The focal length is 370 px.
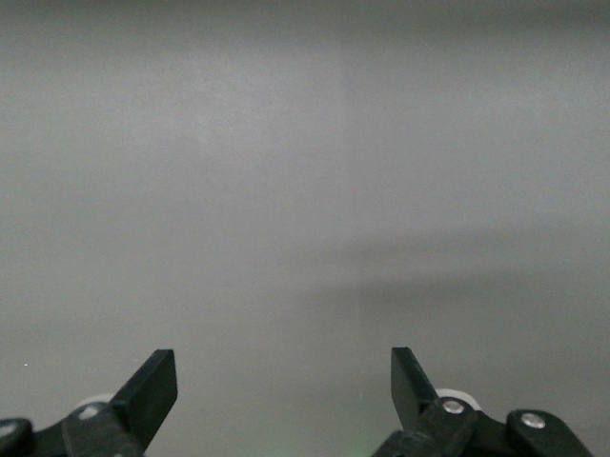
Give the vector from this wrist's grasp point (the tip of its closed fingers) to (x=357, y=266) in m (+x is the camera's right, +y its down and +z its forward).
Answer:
(0.089, -0.009, 0.421)

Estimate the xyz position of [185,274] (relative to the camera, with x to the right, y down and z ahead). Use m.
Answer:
(-0.196, 0.067, 0.590)

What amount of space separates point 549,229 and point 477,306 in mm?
162

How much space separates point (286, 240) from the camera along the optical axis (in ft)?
1.90

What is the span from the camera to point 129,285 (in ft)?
1.95

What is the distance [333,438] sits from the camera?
0.65 meters

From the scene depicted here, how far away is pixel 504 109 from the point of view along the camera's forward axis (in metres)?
0.54

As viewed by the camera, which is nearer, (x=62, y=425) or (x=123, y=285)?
(x=62, y=425)

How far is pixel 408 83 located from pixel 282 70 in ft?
0.60

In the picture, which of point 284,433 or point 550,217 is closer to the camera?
point 550,217

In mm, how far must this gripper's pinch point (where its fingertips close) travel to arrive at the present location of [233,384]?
515

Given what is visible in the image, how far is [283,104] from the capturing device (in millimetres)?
540

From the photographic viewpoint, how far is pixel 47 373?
62.3 centimetres

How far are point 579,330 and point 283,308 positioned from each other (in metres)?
0.49

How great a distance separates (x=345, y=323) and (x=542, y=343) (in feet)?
1.09

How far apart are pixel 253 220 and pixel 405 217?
0.773 ft

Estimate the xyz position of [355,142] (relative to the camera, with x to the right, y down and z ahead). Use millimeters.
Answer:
(71, -135, 550)

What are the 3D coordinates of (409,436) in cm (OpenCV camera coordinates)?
(2.4, 4.8, 8.6)

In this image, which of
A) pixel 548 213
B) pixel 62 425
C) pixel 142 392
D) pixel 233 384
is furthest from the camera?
pixel 233 384

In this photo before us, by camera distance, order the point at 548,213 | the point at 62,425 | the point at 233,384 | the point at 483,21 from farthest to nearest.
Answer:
1. the point at 233,384
2. the point at 548,213
3. the point at 483,21
4. the point at 62,425

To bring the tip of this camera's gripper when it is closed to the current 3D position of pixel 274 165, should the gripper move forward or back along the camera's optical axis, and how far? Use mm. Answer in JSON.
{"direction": "forward", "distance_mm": 393}

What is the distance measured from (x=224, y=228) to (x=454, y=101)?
1.291 ft

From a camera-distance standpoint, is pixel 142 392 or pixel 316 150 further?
pixel 316 150

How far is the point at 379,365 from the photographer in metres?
0.62

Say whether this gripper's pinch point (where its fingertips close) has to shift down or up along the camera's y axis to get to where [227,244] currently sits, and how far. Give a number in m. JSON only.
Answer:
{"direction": "up", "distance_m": 0.044}

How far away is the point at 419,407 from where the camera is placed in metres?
0.11

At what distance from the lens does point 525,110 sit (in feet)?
1.77
